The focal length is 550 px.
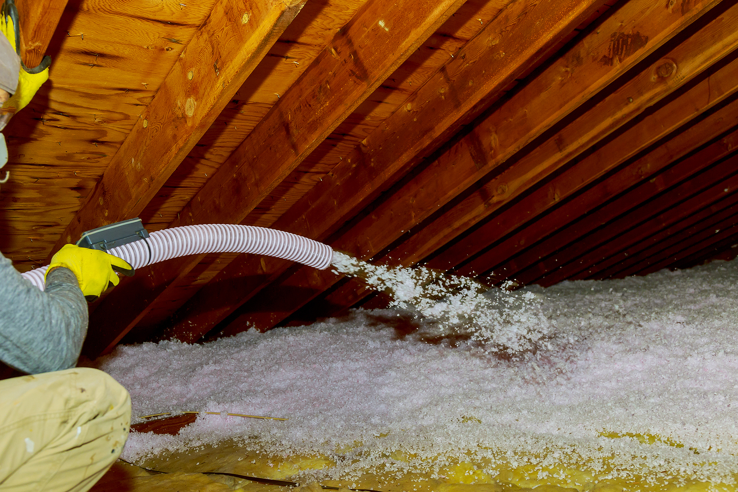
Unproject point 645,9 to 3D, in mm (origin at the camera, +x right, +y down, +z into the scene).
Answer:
(777, -665, 1539)

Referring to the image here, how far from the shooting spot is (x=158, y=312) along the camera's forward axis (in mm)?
3133

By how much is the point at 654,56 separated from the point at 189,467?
2.08m

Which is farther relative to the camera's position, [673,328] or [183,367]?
[183,367]

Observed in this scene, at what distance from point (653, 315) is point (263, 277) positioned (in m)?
1.94

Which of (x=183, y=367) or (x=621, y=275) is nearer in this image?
(x=183, y=367)

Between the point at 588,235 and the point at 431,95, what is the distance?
219 cm

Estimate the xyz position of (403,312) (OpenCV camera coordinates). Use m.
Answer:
(0.23, 0.44, 3.61)

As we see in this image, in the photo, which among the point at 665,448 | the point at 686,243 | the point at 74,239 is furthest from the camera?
the point at 686,243

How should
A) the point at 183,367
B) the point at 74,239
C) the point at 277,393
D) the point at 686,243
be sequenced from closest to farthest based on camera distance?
the point at 74,239 → the point at 277,393 → the point at 183,367 → the point at 686,243

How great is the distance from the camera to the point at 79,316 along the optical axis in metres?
0.96

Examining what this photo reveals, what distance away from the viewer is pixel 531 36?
1485mm

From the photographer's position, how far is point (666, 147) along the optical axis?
100 inches

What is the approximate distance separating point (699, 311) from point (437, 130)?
1786 millimetres

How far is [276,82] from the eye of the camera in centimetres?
166

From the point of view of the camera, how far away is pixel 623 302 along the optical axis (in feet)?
10.6

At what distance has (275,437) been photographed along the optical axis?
6.40 feet

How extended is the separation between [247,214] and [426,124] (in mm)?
724

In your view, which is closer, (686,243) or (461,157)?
(461,157)

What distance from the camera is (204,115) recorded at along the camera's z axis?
4.54 ft

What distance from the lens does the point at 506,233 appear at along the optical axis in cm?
288

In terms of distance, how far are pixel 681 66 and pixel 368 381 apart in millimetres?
1676

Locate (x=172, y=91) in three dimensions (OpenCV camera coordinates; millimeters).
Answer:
(-535, -421, 1490)
